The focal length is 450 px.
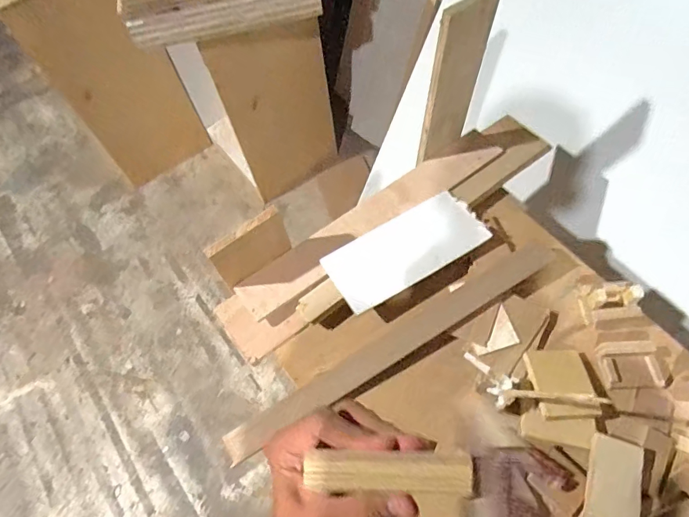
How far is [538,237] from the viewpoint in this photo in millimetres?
812

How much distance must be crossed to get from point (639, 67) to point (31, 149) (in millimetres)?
2340

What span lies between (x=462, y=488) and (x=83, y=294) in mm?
1829

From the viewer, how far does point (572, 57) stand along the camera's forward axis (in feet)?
3.38

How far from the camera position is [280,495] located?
28.5 cm

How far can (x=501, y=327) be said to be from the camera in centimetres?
73.1

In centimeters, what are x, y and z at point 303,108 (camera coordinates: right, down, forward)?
(-14.1, -52.0, 156.4)

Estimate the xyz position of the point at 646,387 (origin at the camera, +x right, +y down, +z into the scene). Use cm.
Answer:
(45.6, 19.4, 67.9)

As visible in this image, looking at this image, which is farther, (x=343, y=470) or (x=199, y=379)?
(x=199, y=379)

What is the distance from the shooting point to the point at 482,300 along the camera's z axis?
751mm

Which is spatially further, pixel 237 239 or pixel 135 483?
pixel 135 483

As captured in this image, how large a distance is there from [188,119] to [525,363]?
185.2 cm

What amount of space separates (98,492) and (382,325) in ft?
4.05

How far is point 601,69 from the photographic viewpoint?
0.99 meters

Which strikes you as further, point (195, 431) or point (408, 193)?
point (195, 431)

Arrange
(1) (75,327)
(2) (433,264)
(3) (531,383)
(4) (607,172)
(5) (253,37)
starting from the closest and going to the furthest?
(3) (531,383) < (2) (433,264) < (4) (607,172) < (5) (253,37) < (1) (75,327)

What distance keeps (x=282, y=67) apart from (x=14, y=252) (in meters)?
1.34

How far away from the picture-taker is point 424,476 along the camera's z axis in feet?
0.74

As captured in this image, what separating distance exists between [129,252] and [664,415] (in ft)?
5.74

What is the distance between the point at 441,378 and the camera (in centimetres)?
69.1

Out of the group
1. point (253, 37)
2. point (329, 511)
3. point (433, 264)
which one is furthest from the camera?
point (253, 37)

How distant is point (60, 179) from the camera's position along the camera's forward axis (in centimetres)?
196.4

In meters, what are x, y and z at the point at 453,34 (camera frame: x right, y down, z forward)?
(0.155, -0.320, 0.643)
